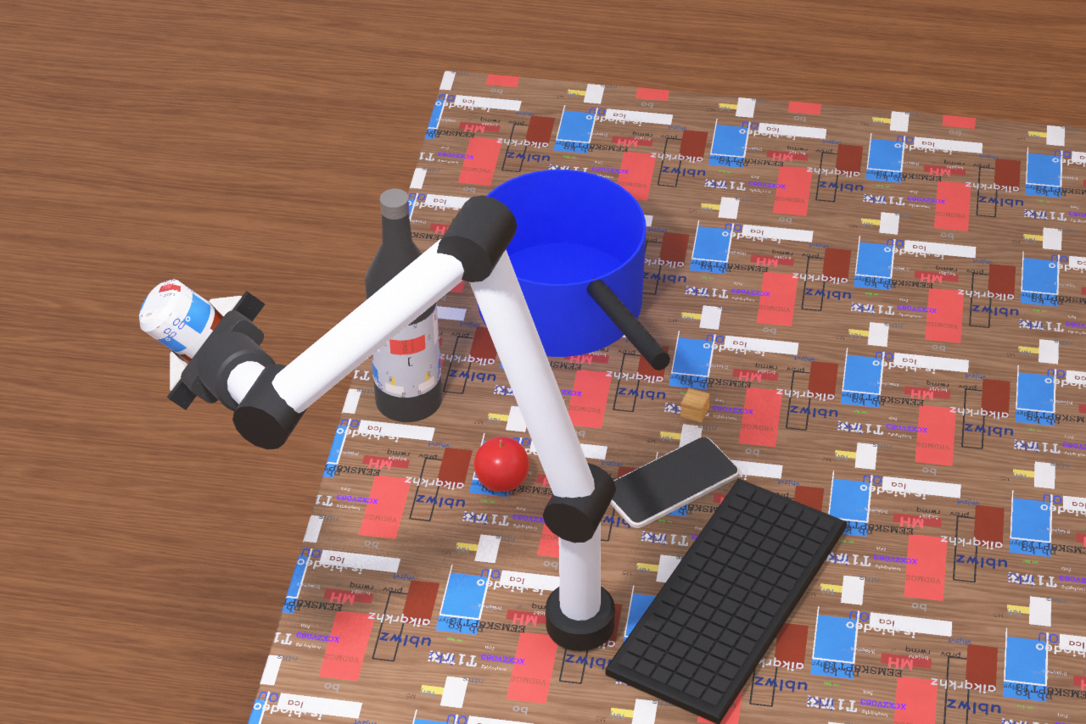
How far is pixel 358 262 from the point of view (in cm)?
422.0

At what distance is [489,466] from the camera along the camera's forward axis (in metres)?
2.77

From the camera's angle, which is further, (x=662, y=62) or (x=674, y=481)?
(x=662, y=62)

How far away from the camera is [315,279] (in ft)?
13.76

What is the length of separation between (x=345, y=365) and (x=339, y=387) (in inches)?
65.46

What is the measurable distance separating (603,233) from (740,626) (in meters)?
0.60

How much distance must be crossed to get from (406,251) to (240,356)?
1.148 ft

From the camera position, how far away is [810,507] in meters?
2.77

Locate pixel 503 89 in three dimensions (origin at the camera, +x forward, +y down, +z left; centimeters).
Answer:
(330.4, -35.1, 5.1)

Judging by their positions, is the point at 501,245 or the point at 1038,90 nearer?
the point at 501,245

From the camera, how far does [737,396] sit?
2.91 m

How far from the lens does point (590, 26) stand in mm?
4659

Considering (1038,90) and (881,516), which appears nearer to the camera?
(881,516)

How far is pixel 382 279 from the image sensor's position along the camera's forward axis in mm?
2750

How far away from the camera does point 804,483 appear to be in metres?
2.81

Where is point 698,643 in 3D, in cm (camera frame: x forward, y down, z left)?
(263.3, 28.8, -15.9)

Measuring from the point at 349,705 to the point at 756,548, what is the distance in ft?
1.52
